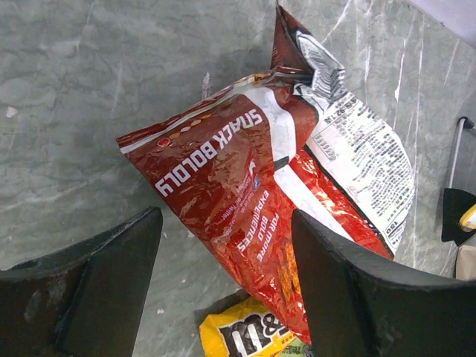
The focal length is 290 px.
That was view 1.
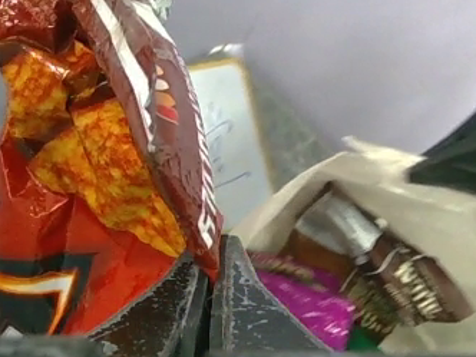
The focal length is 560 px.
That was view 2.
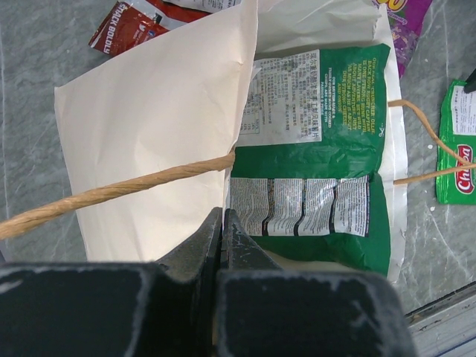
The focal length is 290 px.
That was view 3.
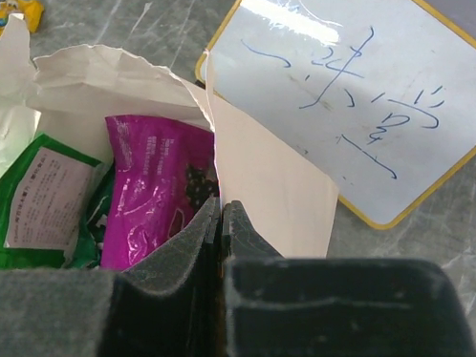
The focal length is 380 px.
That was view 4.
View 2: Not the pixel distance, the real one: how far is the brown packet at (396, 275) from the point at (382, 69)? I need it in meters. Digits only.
0.431
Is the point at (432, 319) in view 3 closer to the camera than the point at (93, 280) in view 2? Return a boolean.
false
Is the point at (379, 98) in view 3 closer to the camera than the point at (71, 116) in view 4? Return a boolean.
true
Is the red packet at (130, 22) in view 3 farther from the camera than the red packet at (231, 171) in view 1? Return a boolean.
true
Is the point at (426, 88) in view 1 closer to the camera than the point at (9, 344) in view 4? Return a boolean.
false
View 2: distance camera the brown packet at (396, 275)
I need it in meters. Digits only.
0.511
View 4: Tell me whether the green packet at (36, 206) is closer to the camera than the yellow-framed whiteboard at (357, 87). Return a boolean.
true
